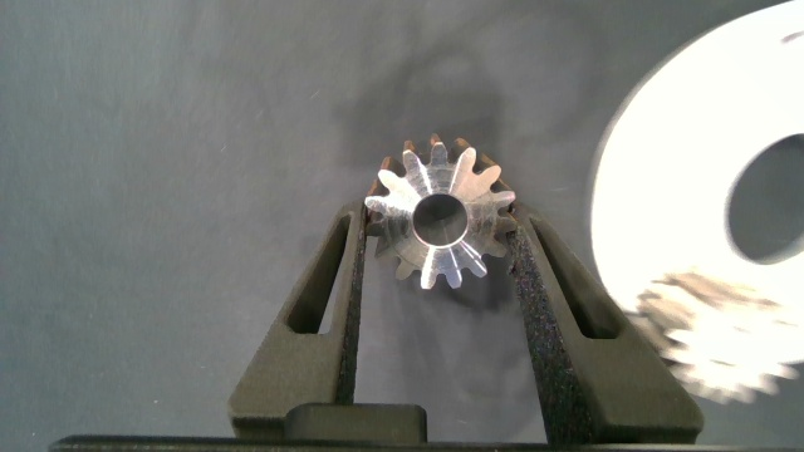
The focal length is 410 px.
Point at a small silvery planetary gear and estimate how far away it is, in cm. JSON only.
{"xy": [454, 237], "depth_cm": 12.4}
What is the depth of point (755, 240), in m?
0.158
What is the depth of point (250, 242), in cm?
16.2
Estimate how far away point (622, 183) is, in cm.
15.0
